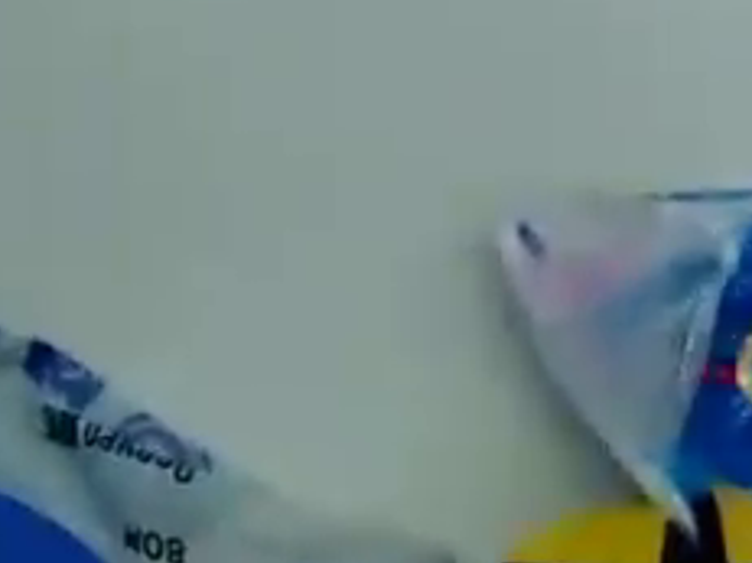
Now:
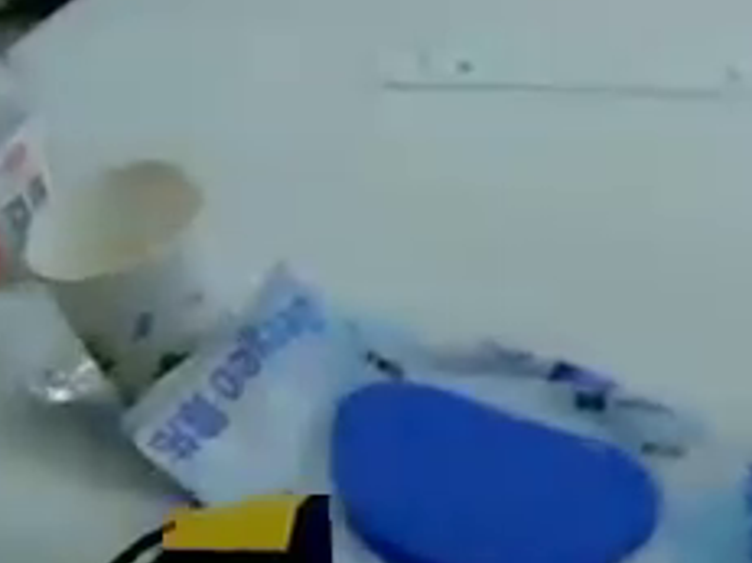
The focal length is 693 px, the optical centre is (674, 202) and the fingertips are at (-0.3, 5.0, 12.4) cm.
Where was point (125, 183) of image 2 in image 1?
out of view
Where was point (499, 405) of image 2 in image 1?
out of view
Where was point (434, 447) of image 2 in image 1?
out of view
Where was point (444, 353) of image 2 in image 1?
out of view
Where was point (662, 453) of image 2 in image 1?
[153, 552]
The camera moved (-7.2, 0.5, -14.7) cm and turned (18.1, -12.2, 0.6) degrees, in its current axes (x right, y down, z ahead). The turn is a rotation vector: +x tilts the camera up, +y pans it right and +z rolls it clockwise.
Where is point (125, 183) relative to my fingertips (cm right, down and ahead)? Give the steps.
In image 1: out of view, so can't triangulate
Depth ≈ 19.2 cm
Right of the camera ≈ -19.9 cm
Down from the camera ≈ -0.7 cm
From the fingertips = (right, down, depth) − fingertips = (-19.9, -0.7, 19.2) − (-0.3, 5.0, 12.4) = (-19.6, -5.7, 6.8) cm
Is that point where the fingertips would close? no
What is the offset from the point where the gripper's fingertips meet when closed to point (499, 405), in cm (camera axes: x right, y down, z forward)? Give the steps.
In image 1: out of view, so can't triangulate
Depth ≈ 23.3 cm
Right of the camera ≈ -6.2 cm
Down from the camera ≈ 7.2 cm
From the fingertips = (right, down, depth) − fingertips = (-6.2, 7.2, 23.3) − (-0.3, 5.0, 12.4) = (-5.9, 2.2, 10.9) cm
Is that point where the fingertips would close? no
